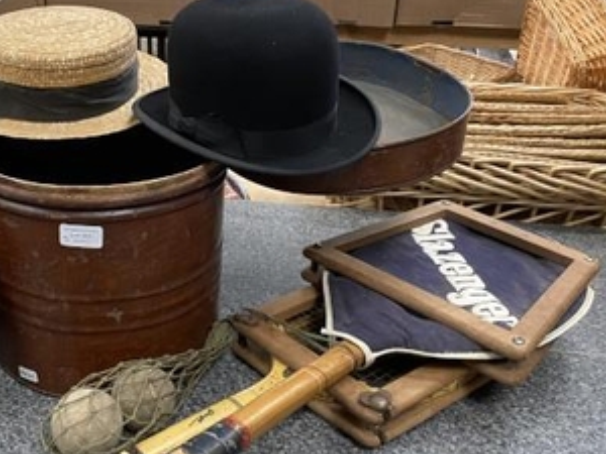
<question>I'd like to know the width of the string net. (in cm)</question>
<answer>8.0 cm.</answer>
<question>Does the wooden racket press at (402, 376) surpass 45 cm in width?</question>
<answer>Nope.</answer>
<question>Estimate the true distance between the wooden racket press at (402, 376) and the string net at (128, 402). (in cm)</question>
<answer>31.0 cm.</answer>
<question>Calculate the distance from the straw boater hat at (49, 75) to the wicker basket at (578, 31). (in cm)</question>
<answer>106.4 cm.</answer>
<question>Actual length of the wooden racket press at (402, 376), please. (in cm)</question>
<answer>39.7 cm.</answer>
